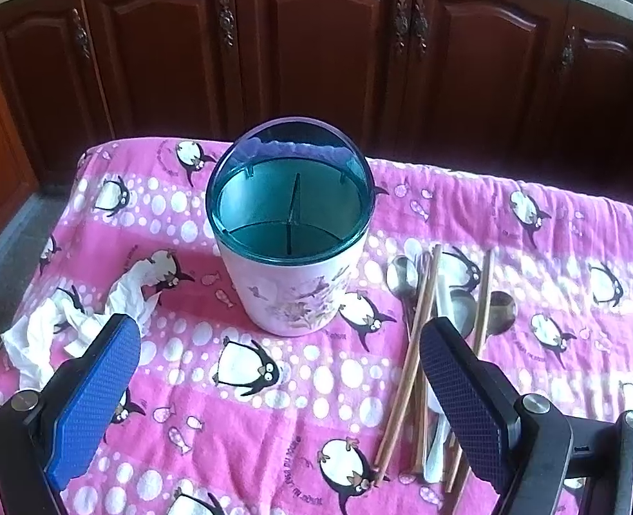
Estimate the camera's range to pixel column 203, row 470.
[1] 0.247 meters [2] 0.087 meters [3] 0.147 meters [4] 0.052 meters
[1] 0.247 meters
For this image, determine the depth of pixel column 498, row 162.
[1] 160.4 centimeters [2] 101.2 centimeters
[2] 101.2 centimeters
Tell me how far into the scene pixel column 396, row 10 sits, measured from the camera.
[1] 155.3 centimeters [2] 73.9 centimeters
[2] 73.9 centimeters
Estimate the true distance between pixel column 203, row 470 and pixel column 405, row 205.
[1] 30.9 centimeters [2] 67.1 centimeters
[1] 30.9 centimeters
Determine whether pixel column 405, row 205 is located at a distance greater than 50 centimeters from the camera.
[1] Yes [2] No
[2] No
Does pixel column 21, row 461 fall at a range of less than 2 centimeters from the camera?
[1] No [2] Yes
[1] No
